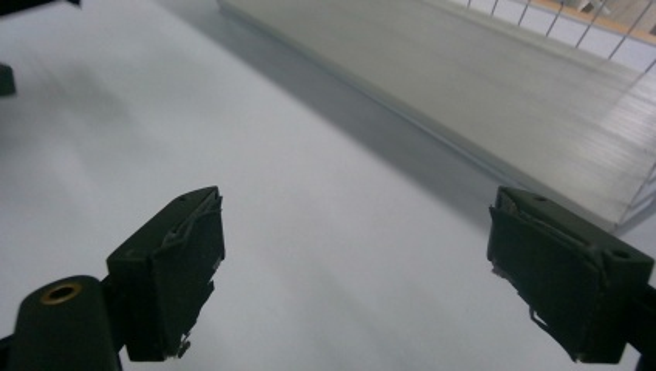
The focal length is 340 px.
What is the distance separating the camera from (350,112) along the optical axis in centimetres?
25.9

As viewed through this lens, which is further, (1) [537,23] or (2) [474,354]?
(1) [537,23]

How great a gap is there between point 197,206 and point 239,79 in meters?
0.236

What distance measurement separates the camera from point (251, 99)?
0.274 m

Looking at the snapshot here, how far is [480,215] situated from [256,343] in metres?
0.145

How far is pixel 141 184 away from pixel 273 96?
0.393ft

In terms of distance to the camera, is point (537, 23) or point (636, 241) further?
point (537, 23)

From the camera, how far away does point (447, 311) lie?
6.69 inches

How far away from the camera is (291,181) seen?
0.737 feet

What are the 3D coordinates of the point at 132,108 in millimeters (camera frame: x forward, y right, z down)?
(273, -159, -64)

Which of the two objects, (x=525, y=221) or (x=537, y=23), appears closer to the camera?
(x=525, y=221)

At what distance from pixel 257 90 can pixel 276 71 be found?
0.090 ft

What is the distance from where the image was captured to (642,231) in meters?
0.182

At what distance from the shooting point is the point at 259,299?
0.180m

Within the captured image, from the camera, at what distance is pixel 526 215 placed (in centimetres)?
8.7

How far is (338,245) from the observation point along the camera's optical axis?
0.195 m

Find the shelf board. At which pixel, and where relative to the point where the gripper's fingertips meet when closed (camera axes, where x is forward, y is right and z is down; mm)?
[495, 93], offset (130, 114, -76)

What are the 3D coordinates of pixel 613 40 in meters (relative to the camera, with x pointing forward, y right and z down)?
(0.273, 0.235, -0.119)
